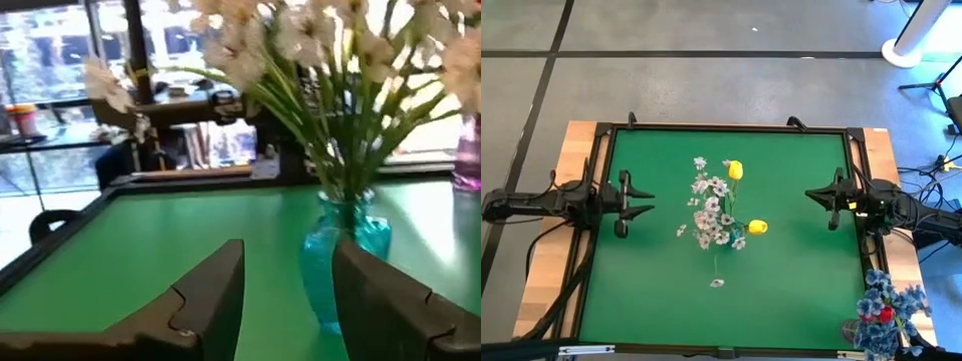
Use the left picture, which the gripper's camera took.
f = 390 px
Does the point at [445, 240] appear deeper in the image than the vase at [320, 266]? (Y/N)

Y

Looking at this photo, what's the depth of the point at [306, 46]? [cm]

Somewhere near 24 centimeters.

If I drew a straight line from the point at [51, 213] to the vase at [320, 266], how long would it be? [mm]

Approximately 488 millimeters.

